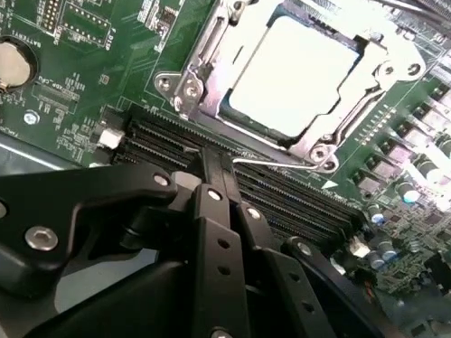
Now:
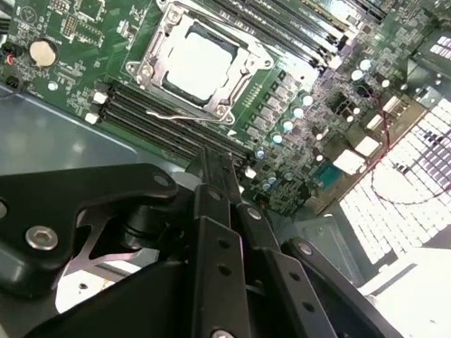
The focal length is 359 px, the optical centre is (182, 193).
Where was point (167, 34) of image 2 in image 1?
[233, 22]
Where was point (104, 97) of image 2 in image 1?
[117, 137]
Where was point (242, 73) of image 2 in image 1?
[367, 89]
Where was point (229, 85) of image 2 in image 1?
[339, 110]
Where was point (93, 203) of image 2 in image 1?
on the gripper
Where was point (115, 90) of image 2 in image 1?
[136, 124]
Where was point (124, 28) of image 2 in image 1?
[151, 13]
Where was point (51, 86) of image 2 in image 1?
[28, 118]
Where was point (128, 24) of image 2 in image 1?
[159, 6]
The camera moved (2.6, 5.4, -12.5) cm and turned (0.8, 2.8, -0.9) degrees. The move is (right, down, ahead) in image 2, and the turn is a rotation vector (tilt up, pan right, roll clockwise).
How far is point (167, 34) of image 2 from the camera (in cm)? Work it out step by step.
In image 1: (233, 22)
Lens distortion: small
Corrected for the turn = (233, 22) rotated by (-0.8, -2.8, 0.9) degrees = (218, 30)
Shift in x = 218 - 167 = 51 px
Pixels from centre = 218 - 182 = 36 px
Depth = (focal length * move right - pixels from centre * move ahead) / shift = (359 * 2.6 - 36 * (-12.5)) / 51 = (933.4 - (-450)) / 51 = 1383.4 / 51 = 27.1 cm
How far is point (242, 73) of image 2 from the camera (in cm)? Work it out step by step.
In image 1: (367, 89)
Lens distortion: small
Corrected for the turn = (367, 89) rotated by (-0.8, -2.8, 0.9) degrees = (346, 99)
Shift in x = 346 - 242 = 104 px
Pixels from centre = 346 - 182 = 164 px
Depth = (focal length * move right - pixels from centre * move ahead) / shift = (359 * 2.6 - 164 * (-12.5)) / 104 = (933.4 - (-2050)) / 104 = 2983.4 / 104 = 28.7 cm
